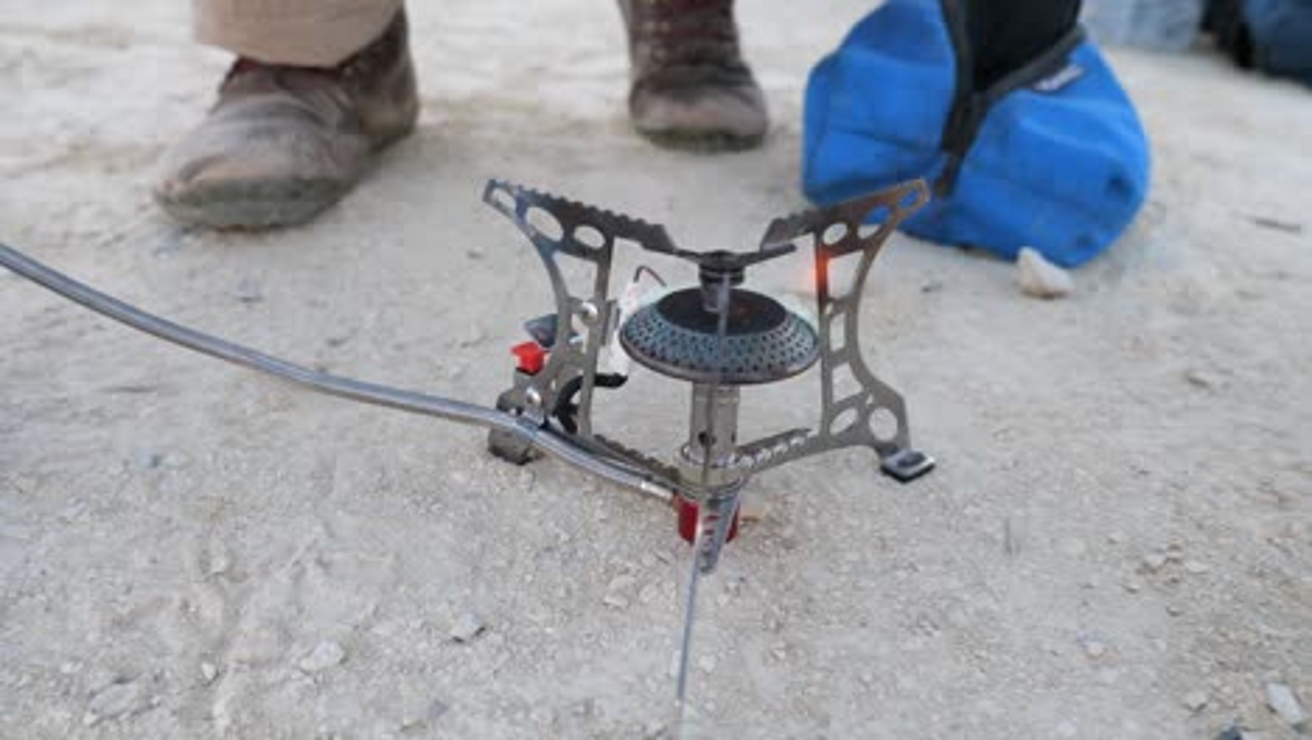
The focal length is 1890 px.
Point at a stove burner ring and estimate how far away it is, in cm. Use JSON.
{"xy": [744, 343], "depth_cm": 56.5}
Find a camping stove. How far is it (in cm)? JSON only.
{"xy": [705, 346], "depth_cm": 56.3}
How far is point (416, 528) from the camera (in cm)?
63.2
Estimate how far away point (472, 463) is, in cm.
66.6
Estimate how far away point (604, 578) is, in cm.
60.9
